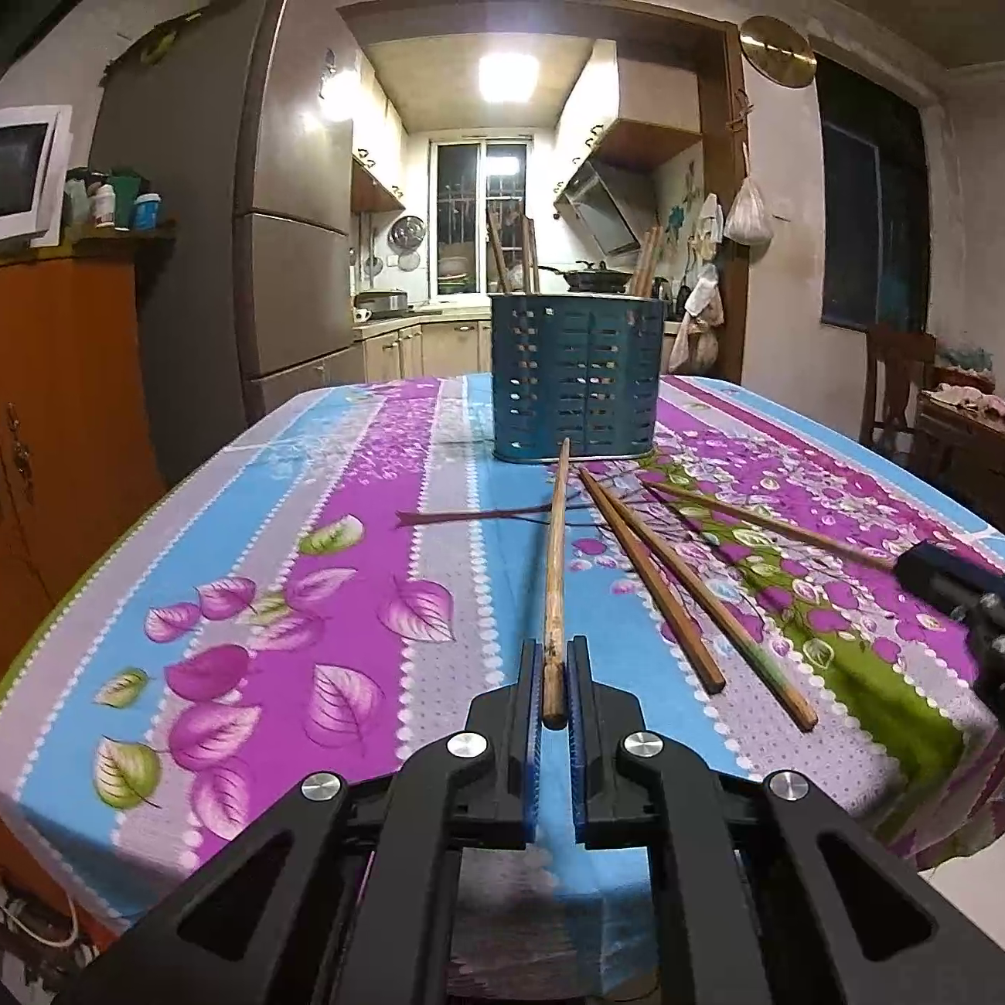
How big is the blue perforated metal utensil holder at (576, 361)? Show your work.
Physical span ~ 14.1 cm
Opposite edges: (492, 377), (658, 377)
Span in the image = 658 - 492 = 166 px
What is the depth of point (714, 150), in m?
1.324
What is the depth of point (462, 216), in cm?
310.8
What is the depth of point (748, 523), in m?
0.310
